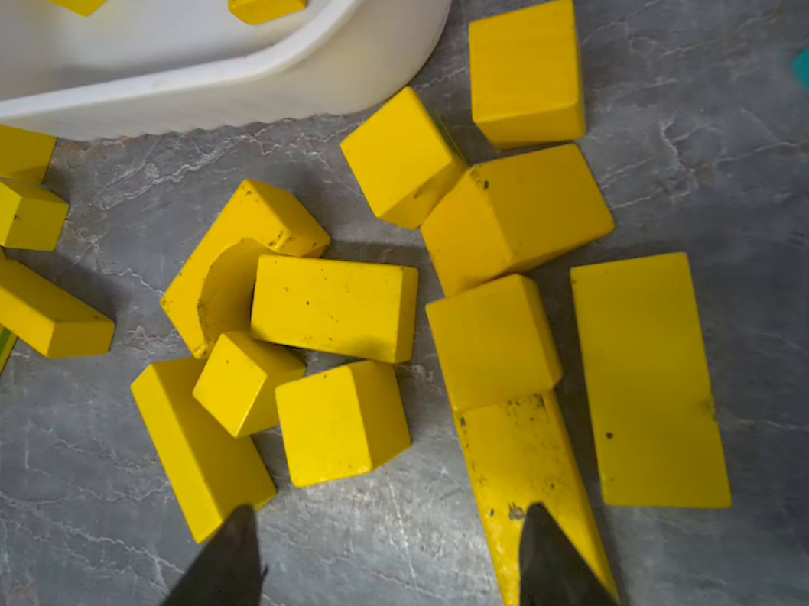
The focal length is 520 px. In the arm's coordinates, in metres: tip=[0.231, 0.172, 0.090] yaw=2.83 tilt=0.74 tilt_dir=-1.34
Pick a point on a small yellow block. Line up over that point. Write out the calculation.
Small yellow block: at (342, 413)
Going straight down, the gripper lands at: (478, 461)
Offset right in the picture ≈ -0.038 m
Offset up in the picture ≈ 0.012 m
Picture right, in the arm's axes = (cos(yaw), sin(yaw)) = (cos(2.83), sin(2.83)) = (-0.952, 0.307)
Picture up, in the arm's axes = (-sin(yaw), cos(yaw)) = (-0.307, -0.952)
Move = offset right × picture right + offset up × picture up = -0.038 × (-0.952, 0.307) + 0.012 × (-0.307, -0.952) = (0.032, -0.023) m
Target = tip + move = (0.231, 0.172) + (0.032, -0.023) = (0.263, 0.149) m
Length of the move = √(0.032² + (-0.023)²) = 0.039 m
Lined up before moving (within 0.02 m)? 0.039 ≥ 0.02, so no
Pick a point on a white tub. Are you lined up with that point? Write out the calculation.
White tub: at (362, 30)
Going straight down, the gripper lands at: (478, 461)
Offset right in the picture ≈ -0.019 m
Offset up in the picture ≈ 0.112 m
Picture right, in the arm's axes = (cos(yaw), sin(yaw)) = (cos(2.83), sin(2.83)) = (-0.952, 0.307)
Picture up, in the arm's axes = (-sin(yaw), cos(yaw)) = (-0.307, -0.952)
Move = offset right × picture right + offset up × picture up = -0.019 × (-0.952, 0.307) + 0.112 × (-0.307, -0.952) = (-0.016, -0.112) m
Target = tip + move = (0.231, 0.172) + (-0.016, -0.112) = (0.215, 0.060) m
Length of the move = √((-0.016)² + (-0.112)²) = 0.113 m
Lined up (within 0.02 m)? 0.113 ≥ 0.02, so no
